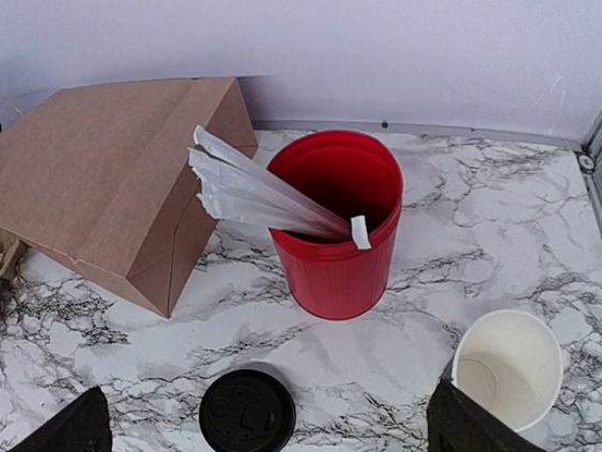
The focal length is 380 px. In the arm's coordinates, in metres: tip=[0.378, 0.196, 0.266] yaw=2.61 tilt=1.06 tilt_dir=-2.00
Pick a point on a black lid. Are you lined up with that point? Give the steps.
Black lid: pixel (246, 408)
Going straight down, the gripper lands at: (318, 435)
Gap right in the picture: about -0.062 m
Gap up in the picture: about 0.026 m
Picture right, in the arm's axes = (cos(yaw), sin(yaw)) = (cos(2.61), sin(2.61)) = (-0.862, 0.507)
Picture up, in the arm's axes = (-sin(yaw), cos(yaw)) = (-0.507, -0.862)
Move = gap right * picture right + gap up * picture up = -0.062 * (-0.862, 0.507) + 0.026 * (-0.507, -0.862) = (0.040, -0.054) m
New position = tip + move = (0.378, 0.196) + (0.040, -0.054) = (0.418, 0.142) m
Length of the move = sqrt(0.040^2 + (-0.054)^2) = 0.067 m
Lined up (within 0.02 m)? 0.067 >= 0.02, so no
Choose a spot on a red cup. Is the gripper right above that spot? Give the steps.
Red cup: pixel (343, 169)
Going straight down, the gripper lands at: (318, 435)
Gap right in the picture: about 0.043 m
Gap up in the picture: about 0.201 m
Picture right, in the arm's axes = (cos(yaw), sin(yaw)) = (cos(2.61), sin(2.61)) = (-0.862, 0.507)
Picture up, in the arm's axes = (-sin(yaw), cos(yaw)) = (-0.507, -0.862)
Move = gap right * picture right + gap up * picture up = 0.043 * (-0.862, 0.507) + 0.201 * (-0.507, -0.862) = (-0.139, -0.151) m
New position = tip + move = (0.378, 0.196) + (-0.139, -0.151) = (0.239, 0.045) m
Length of the move = sqrt((-0.139)^2 + (-0.151)^2) = 0.205 m
Lined up (within 0.02 m)? 0.205 >= 0.02, so no
